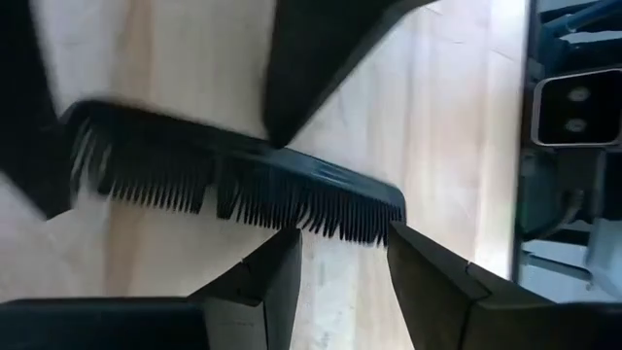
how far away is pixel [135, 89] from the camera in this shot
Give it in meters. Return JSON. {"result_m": 0.091}
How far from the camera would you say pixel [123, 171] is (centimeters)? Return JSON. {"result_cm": 9.0}
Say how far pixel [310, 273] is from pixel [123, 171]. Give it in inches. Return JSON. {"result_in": 3.0}
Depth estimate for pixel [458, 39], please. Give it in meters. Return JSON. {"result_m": 0.169}
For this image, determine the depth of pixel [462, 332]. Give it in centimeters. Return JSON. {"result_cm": 6.1}
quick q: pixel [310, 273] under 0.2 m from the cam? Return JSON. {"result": true}
